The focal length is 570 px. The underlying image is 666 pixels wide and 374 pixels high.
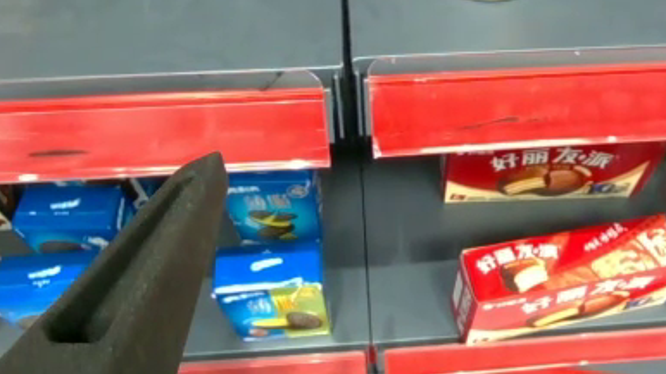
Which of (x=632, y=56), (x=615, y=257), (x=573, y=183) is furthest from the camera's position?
(x=573, y=183)

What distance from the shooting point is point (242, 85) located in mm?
279

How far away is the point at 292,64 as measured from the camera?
277 millimetres

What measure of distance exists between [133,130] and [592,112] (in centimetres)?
22.5

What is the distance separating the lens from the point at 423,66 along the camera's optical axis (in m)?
0.279

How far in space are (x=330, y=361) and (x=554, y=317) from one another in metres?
0.237

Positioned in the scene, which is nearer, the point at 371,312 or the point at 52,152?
the point at 52,152

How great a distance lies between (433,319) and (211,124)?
15.71 inches

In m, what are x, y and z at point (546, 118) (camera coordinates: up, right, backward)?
(0.035, 0.107, -0.275)

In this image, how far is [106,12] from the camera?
30.3 cm

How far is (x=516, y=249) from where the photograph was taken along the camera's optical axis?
1.725 ft

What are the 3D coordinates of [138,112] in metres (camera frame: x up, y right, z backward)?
(0.035, -0.090, -0.281)

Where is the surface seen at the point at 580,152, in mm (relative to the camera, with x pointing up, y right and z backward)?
(38, 273, -594)

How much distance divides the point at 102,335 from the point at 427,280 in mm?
569

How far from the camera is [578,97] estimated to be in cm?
26.8

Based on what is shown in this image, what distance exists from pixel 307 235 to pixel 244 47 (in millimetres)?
367

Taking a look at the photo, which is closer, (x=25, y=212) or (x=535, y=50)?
(x=535, y=50)

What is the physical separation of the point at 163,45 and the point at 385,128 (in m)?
0.115

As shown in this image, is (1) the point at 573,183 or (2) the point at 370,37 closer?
(2) the point at 370,37

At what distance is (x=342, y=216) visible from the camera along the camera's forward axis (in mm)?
681

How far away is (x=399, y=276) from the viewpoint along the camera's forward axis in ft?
2.082

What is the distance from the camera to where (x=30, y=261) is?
52.1cm

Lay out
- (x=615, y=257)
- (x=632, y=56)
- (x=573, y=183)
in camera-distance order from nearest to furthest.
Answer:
(x=632, y=56)
(x=615, y=257)
(x=573, y=183)
